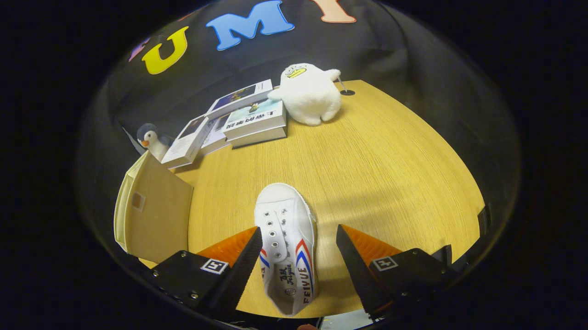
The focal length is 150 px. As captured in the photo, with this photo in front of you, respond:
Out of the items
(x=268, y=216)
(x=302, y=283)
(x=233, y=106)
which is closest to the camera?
(x=302, y=283)

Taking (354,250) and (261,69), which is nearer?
(354,250)

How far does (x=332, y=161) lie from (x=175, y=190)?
1.234ft

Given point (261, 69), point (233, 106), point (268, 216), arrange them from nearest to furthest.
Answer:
point (268, 216)
point (233, 106)
point (261, 69)

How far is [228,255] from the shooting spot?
8.7cm

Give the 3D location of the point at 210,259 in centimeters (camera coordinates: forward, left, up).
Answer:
(6.9, 5.8, -6.7)

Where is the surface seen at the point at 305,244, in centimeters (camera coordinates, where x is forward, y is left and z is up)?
(16.5, -0.8, -10.4)

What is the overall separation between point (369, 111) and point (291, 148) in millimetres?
251

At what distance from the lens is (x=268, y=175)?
1.005ft

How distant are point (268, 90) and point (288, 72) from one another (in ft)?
0.306

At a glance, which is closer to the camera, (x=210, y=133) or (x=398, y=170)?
(x=398, y=170)

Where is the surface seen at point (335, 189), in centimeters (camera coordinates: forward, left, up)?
(24.9, -6.2, -3.6)

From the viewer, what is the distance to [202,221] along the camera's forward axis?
27.8 centimetres

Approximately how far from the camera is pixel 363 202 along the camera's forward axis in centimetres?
22.2

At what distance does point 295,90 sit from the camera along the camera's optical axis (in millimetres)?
312

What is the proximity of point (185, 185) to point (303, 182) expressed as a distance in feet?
1.038

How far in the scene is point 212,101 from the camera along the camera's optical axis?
61.3cm

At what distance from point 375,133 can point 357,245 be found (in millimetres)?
294

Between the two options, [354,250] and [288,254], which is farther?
[288,254]

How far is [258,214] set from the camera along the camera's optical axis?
20.3cm

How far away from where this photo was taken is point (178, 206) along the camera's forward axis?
0.884 ft

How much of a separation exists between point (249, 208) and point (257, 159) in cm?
13.8

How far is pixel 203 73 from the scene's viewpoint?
1.529 feet
